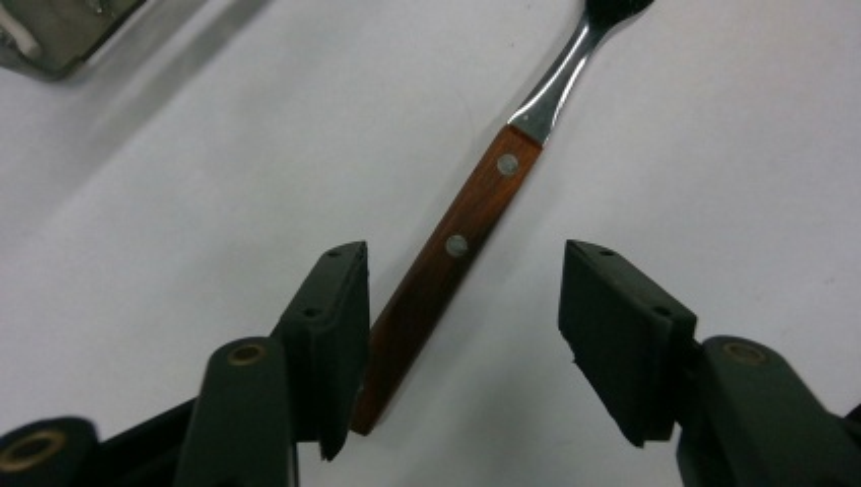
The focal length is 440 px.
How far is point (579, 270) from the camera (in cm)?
9.2
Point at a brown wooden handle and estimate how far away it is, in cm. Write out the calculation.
Pixel: (405, 325)
Edges: (412, 265), (455, 292)
Size in pixels = √((455 - 412)² + (292 - 265)²) = 51 px
Real size ≈ 1.5 cm
Distance = focal length × real size / size in pixels = 440 × 1.5 / 51 = 12.9 cm
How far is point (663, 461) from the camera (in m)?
0.134
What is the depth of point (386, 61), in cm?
13.0
